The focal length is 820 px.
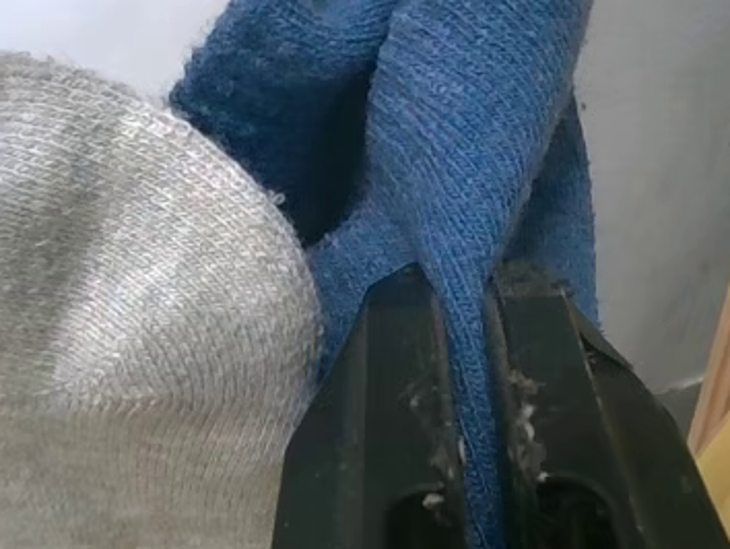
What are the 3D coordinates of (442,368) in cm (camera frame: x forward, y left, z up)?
(7.6, -0.7, -0.9)

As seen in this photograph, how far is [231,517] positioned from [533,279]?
0.160 feet

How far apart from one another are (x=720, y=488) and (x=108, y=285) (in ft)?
0.743

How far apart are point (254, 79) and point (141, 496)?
0.188 ft

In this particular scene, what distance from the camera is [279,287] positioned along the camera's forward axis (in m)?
0.090

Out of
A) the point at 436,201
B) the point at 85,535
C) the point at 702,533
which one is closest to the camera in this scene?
the point at 702,533

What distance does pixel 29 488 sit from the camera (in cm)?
12.0

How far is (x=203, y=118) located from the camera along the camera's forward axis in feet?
0.326

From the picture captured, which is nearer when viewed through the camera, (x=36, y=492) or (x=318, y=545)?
(x=318, y=545)

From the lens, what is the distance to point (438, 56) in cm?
9.1

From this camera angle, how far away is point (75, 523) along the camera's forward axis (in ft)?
0.404

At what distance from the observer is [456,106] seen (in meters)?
0.091

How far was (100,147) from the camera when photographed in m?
0.092

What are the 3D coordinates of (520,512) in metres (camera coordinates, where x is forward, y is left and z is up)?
(0.066, -0.013, -0.019)

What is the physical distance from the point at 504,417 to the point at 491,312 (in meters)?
0.015

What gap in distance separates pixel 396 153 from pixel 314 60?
0.019m

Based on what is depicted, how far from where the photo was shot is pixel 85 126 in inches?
3.58

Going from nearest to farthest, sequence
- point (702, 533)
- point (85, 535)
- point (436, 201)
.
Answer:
point (702, 533) < point (436, 201) < point (85, 535)

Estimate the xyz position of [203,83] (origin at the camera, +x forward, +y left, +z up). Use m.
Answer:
(0.099, 0.020, 0.023)

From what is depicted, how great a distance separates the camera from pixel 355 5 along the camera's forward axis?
103 mm

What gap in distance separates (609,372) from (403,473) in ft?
0.078

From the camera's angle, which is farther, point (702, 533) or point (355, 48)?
point (355, 48)
